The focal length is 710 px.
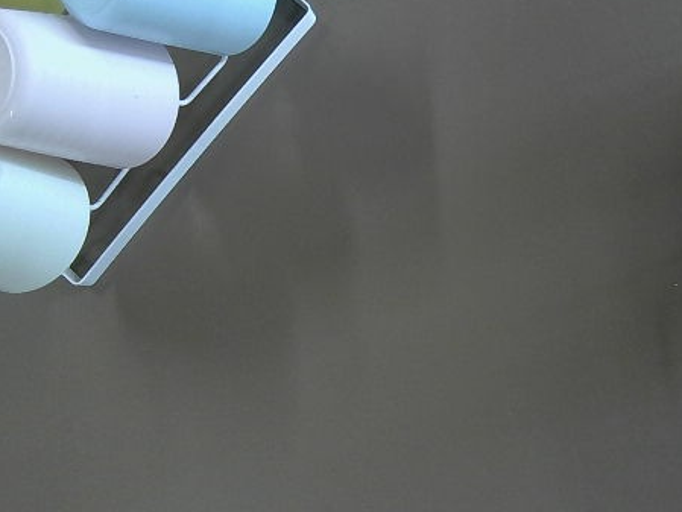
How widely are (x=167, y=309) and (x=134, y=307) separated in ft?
0.073

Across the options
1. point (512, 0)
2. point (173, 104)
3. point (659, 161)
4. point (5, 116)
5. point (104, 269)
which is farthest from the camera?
point (104, 269)

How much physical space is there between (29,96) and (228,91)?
163mm

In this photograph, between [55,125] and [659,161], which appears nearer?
[55,125]

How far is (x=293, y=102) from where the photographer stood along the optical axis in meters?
0.446

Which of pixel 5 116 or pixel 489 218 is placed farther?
pixel 489 218

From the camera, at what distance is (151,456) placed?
0.444 meters

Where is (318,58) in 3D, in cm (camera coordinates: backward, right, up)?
(-44.6, -1.4, 12.5)

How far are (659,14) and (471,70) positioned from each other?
0.116m

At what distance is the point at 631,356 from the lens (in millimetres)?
390

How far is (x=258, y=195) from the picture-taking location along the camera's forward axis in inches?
17.53

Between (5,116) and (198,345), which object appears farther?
(198,345)

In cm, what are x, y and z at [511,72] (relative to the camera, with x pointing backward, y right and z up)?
(-41.9, 10.3, 11.1)

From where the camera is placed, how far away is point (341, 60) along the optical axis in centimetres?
44.2

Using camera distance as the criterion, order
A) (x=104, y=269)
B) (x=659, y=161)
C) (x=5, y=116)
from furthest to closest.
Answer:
(x=104, y=269)
(x=659, y=161)
(x=5, y=116)

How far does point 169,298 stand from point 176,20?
0.609 ft

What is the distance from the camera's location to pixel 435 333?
0.415 meters

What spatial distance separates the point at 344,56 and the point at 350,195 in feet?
0.292

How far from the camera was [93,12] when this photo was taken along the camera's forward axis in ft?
1.031

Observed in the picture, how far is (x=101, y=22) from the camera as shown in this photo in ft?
1.037

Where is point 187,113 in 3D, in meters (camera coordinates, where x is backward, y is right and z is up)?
(-0.458, -0.098, 0.092)

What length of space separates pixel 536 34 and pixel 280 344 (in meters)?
0.244

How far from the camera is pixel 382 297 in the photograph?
0.423 meters
